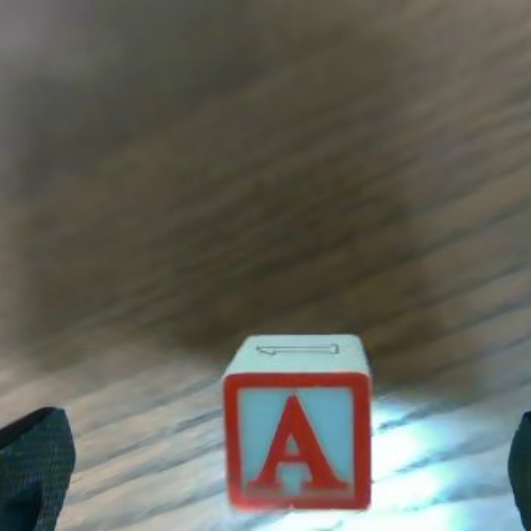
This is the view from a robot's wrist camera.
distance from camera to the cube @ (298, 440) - 3.6 inches
